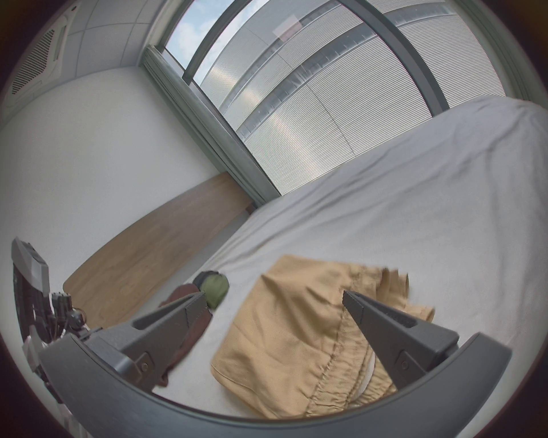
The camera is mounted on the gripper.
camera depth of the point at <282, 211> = 75 centimeters.
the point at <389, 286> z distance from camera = 11 centimeters.
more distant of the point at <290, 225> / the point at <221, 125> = The point at <221, 125>.
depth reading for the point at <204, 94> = 110 centimeters.
